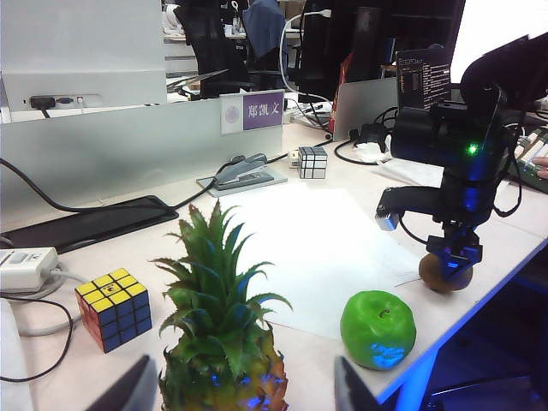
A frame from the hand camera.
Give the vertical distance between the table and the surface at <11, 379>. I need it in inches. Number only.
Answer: 1
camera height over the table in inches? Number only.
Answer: 14
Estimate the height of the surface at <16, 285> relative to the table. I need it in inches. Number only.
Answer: 1
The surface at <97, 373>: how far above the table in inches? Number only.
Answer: 0
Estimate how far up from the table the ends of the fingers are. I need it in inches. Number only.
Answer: 11
